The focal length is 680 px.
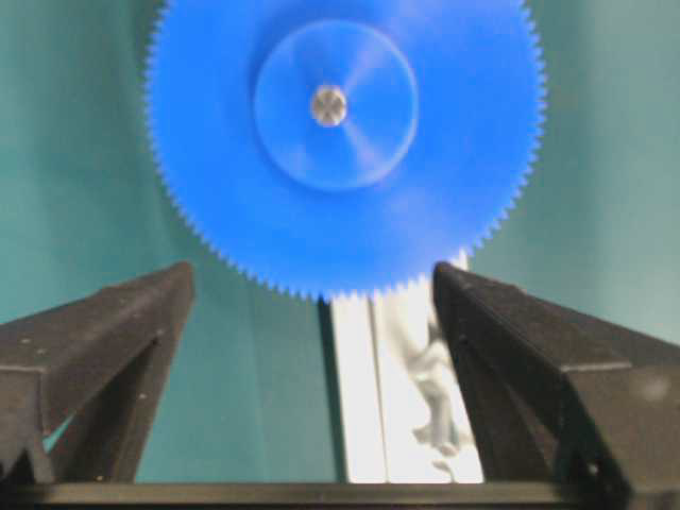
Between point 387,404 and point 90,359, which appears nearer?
point 90,359

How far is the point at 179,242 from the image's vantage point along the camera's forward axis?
336 millimetres

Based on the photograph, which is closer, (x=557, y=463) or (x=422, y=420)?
(x=557, y=463)

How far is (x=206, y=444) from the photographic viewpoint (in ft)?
1.099

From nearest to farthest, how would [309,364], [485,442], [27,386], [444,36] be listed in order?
[27,386], [485,442], [444,36], [309,364]

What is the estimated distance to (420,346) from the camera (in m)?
0.301

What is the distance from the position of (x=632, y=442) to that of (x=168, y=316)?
0.097 m

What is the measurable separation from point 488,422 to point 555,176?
0.203 m

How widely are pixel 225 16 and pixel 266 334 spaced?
0.488 ft

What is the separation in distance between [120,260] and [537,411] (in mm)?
275

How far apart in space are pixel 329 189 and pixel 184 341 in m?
0.123

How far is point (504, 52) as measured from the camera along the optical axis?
0.833 feet

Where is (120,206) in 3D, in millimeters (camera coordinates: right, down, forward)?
(-103, -22, 338)

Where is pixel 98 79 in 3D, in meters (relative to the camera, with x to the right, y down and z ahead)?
(-0.112, -0.084, 0.330)

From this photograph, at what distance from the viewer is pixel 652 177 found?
30.3cm

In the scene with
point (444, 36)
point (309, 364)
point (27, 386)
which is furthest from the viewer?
point (309, 364)

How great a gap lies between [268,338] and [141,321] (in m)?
0.200

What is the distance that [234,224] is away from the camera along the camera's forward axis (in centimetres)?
27.5

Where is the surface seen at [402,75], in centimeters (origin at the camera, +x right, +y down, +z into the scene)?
(2.8, -6.6, 25.5)

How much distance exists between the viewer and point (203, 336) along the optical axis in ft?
1.101

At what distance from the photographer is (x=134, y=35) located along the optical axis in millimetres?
323

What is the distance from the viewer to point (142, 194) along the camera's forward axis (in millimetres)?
335
